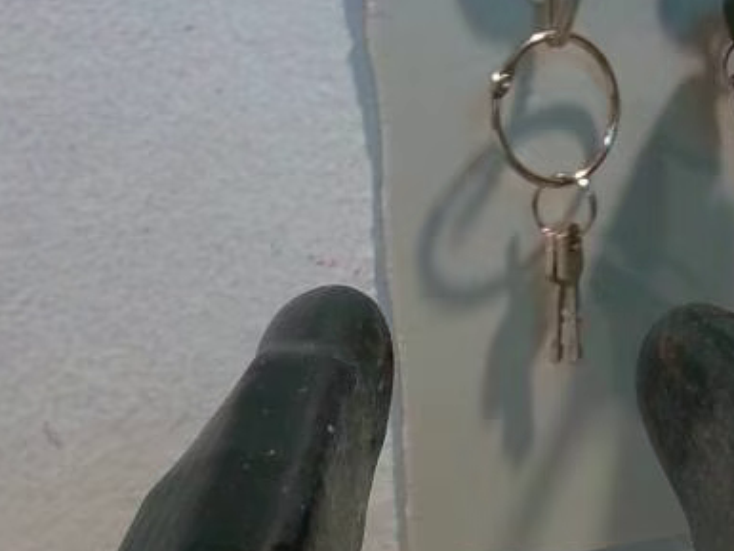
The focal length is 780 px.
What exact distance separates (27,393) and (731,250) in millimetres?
203

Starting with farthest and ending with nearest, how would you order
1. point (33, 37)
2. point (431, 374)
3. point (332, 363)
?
point (431, 374) → point (33, 37) → point (332, 363)

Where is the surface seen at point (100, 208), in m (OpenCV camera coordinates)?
(-0.069, -0.017, 0.212)

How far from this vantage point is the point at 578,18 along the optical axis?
8.04 inches

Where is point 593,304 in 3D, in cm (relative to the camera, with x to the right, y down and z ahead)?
(6.7, 0.8, 22.3)

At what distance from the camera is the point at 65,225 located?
0.212 metres

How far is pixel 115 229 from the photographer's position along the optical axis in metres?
0.213

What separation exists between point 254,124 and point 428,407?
9.3 cm

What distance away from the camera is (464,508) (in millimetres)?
238

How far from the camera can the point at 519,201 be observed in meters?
0.215

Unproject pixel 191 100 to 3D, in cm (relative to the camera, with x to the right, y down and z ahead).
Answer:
(-4.5, -4.5, 20.7)

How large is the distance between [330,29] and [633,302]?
0.379 ft

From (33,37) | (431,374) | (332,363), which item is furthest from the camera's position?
(431,374)

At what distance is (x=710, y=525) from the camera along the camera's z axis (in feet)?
0.261

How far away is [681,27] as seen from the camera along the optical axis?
0.206 m

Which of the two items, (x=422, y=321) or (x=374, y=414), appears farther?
(x=422, y=321)

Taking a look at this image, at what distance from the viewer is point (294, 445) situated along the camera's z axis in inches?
2.65

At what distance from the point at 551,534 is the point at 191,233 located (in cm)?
14.3

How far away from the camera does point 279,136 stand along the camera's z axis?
8.28 inches

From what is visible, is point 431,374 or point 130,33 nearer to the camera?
point 130,33

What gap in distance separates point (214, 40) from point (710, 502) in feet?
0.552

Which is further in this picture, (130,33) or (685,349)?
(130,33)

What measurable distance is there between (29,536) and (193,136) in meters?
0.123
